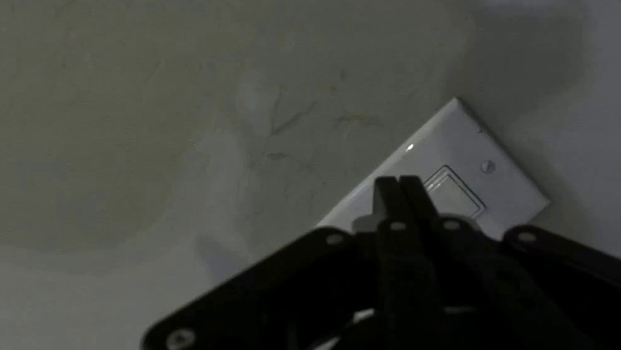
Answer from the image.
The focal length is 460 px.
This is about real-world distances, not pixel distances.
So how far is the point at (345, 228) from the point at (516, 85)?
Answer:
Approximately 120 millimeters.
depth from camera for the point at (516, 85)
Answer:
242 millimeters, roughly.
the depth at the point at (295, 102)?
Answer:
About 251 millimeters from the camera.
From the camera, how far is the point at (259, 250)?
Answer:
Roughly 268 millimeters from the viewpoint.
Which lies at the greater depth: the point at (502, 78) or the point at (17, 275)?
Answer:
The point at (17, 275) is more distant.
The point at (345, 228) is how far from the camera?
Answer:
The depth is 257 millimeters.
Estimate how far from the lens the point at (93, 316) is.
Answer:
283 millimeters from the camera.
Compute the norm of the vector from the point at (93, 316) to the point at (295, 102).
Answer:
Straight line: 181 millimeters.
